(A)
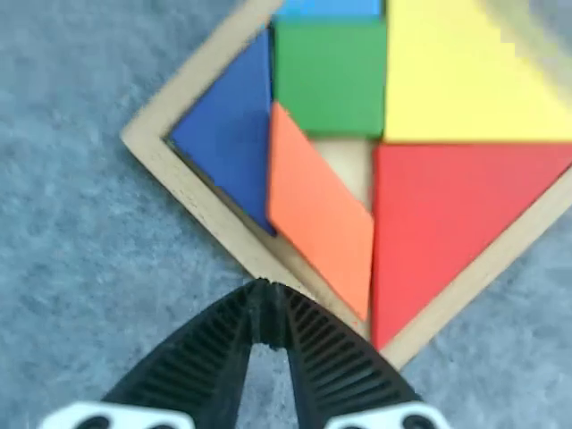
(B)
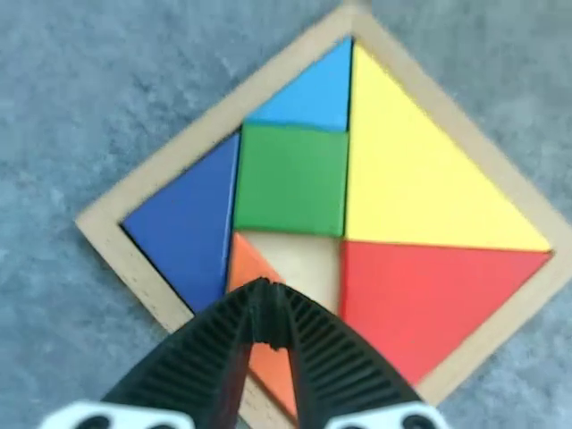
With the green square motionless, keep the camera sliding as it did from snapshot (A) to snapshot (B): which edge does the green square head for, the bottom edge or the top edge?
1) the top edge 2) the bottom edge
2

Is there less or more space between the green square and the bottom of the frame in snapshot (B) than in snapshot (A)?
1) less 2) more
1

